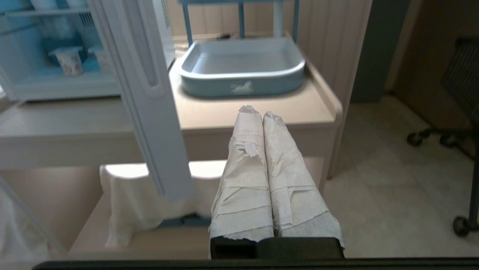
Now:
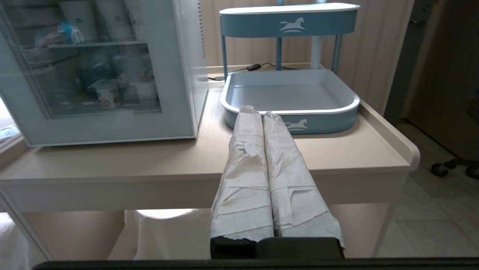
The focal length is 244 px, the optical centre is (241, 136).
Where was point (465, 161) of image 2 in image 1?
[439, 131]
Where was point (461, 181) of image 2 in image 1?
[433, 149]
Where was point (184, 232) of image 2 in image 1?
[153, 189]
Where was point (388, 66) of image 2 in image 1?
[356, 35]
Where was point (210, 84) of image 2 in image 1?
[176, 54]
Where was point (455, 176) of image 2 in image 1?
[429, 144]
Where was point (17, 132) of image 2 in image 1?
out of view
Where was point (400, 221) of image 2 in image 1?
[371, 186]
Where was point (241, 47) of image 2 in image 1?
[211, 17]
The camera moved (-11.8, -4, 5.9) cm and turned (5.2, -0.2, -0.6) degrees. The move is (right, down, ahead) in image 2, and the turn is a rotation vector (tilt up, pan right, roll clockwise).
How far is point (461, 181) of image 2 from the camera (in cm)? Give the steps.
Match in image 1: (433, 149)
Lens distortion: small
Without the rotation = (433, 149) rotated by (-5.2, 0.2, 0.6) degrees = (436, 173)
Parallax in x = 436 - 461 = -25 px
Pixels from centre = 436 - 241 = 195 px
Depth = (focal length · move right - pixels from centre · move ahead) / parallax = (244 · (-11.8) - 195 · 5.9) / (-25) = (-2879.2 - 1150.5) / (-25) = -4029.7 / (-25) = 161.2 cm
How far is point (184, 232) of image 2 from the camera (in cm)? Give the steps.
Match in image 1: (153, 189)
Lens distortion: small
Without the rotation = (153, 189) rotated by (-5.2, 0.2, 0.6) degrees = (151, 212)
Parallax in x = 151 - 184 = -33 px
Pixels from centre = 151 - 241 = -90 px
Depth = (focal length · move right - pixels from centre · move ahead) / parallax = (244 · (-11.8) - (-90) · 5.9) / (-33) = (-2879.2 - (-531)) / (-33) = -2348.2 / (-33) = 71.2 cm
